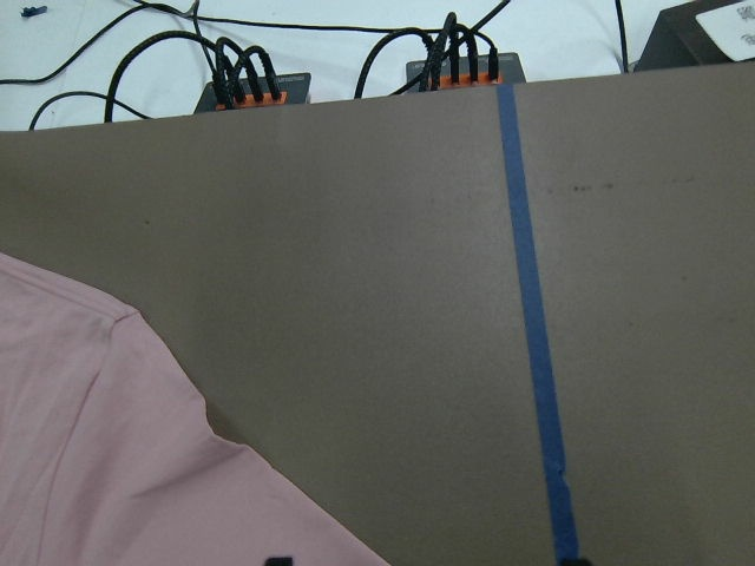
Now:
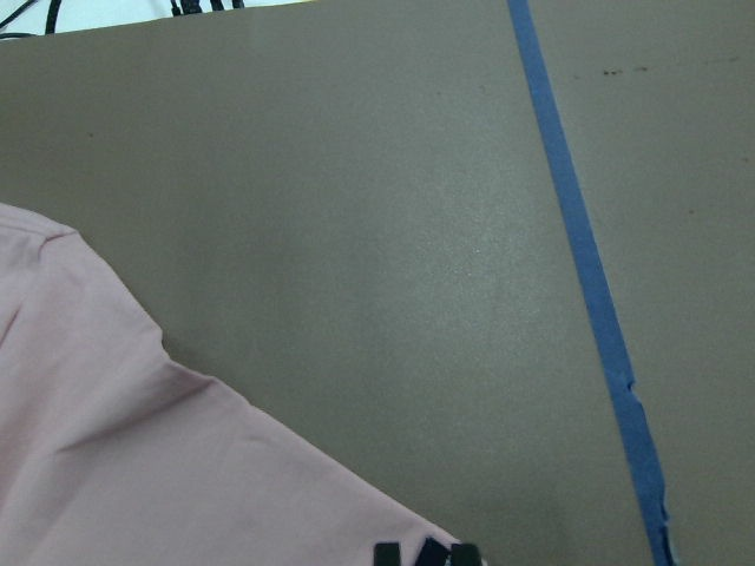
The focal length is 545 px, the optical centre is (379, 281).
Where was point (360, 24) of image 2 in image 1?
[372, 127]
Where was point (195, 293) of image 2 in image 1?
[230, 370]
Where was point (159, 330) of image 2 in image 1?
[203, 400]
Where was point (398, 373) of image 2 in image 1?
[383, 448]
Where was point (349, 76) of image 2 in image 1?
[360, 178]
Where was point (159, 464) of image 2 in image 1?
[202, 508]
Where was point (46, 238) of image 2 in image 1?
[115, 320]
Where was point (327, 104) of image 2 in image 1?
[340, 205]
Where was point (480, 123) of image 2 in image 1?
[466, 230]
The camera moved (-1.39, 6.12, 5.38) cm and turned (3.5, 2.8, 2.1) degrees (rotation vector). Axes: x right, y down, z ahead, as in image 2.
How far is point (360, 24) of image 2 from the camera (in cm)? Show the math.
Match in image 1: (372, 127)
Lens distortion: small
With the camera's turn undone = (372, 127) rotated by (-3.5, -2.8, -2.1) degrees = (341, 163)
Parallax in y = 163 - 24 = 139 px
Pixels from centre = 163 - 281 = -118 px
Depth = (focal length · move down - pixels from centre · move ahead) / parallax = (545 · 6.12 - (-118) · 5.38) / 139 = (3335.4 - (-634.84)) / 139 = 3970.24 / 139 = 28.6 cm
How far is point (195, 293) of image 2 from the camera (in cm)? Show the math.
Match in image 1: (230, 370)
Lens distortion: small
With the camera's turn undone = (230, 370) rotated by (-3.5, -2.8, -2.1) degrees = (203, 412)
Parallax in y = 412 - 293 = 119 px
Pixels from centre = 412 - 281 = 131 px
Depth = (focal length · move down - pixels from centre · move ahead) / parallax = (545 · 6.12 - 131 · 5.38) / 119 = (3335.4 - 704.78) / 119 = 2630.62 / 119 = 22.1 cm
